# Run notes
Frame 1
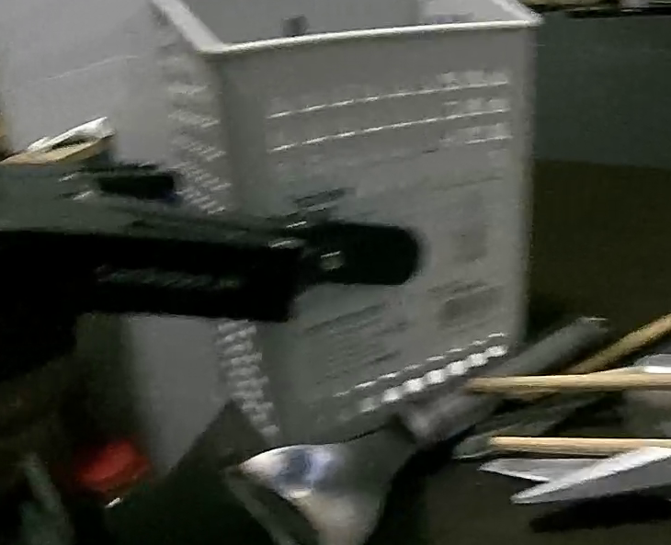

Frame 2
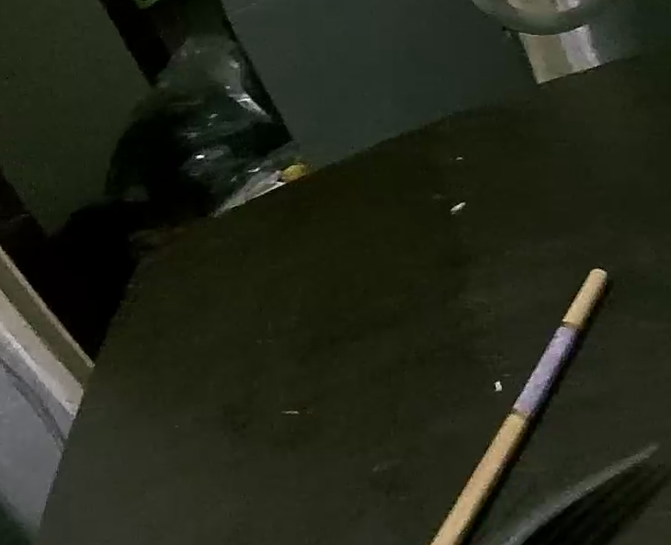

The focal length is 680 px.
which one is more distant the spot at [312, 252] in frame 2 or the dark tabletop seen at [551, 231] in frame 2 the spot at [312, 252] in frame 2
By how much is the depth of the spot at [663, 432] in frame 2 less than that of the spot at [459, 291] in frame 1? 7.5 centimetres
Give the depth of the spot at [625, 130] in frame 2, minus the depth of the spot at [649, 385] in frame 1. 9.5 centimetres
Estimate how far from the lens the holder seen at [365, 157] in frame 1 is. 21.0 centimetres
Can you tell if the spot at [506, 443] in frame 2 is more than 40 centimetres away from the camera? no
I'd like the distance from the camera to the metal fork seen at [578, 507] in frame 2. 16.4 centimetres
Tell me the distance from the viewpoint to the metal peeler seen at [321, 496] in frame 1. 20.5 centimetres
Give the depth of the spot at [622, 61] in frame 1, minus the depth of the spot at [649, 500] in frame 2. 93.0 centimetres
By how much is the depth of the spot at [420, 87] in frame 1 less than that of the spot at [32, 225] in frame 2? 69.9 centimetres
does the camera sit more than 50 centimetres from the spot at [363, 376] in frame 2 no
